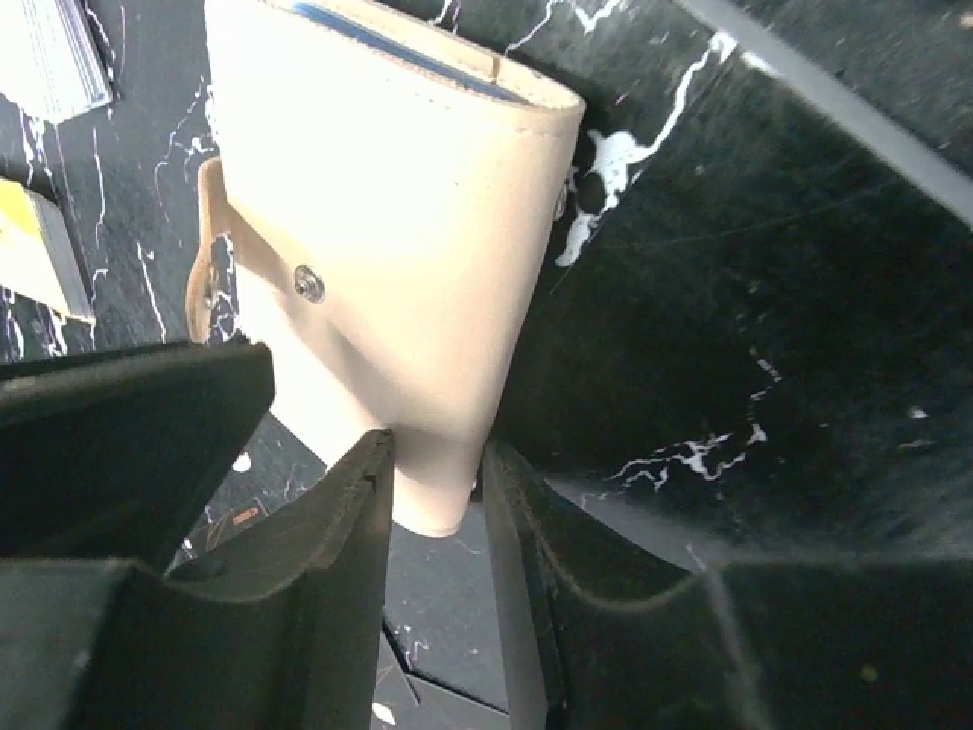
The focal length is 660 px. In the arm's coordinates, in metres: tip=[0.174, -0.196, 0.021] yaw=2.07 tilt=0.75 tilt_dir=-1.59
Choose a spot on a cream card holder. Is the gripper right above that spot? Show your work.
Cream card holder: pixel (380, 186)
Going straight down, the gripper lands at: (436, 449)
Error right in the picture ≈ -0.002 m
Error up in the picture ≈ 0.061 m
Picture right, in the arm's axes = (cos(yaw), sin(yaw)) = (cos(2.07), sin(2.07)) = (-0.479, 0.878)
Picture up, in the arm's axes = (-sin(yaw), cos(yaw)) = (-0.878, -0.479)
Move = error right × picture right + error up × picture up = -0.002 × (-0.479, 0.878) + 0.061 × (-0.878, -0.479) = (-0.053, -0.031) m
Target = tip + move = (0.174, -0.196) + (-0.053, -0.031) = (0.121, -0.227) m
Distance to move = √((-0.053)² + (-0.031)²) = 0.061 m
Lined up (within 0.02 m)? 0.061 ≥ 0.02, so no
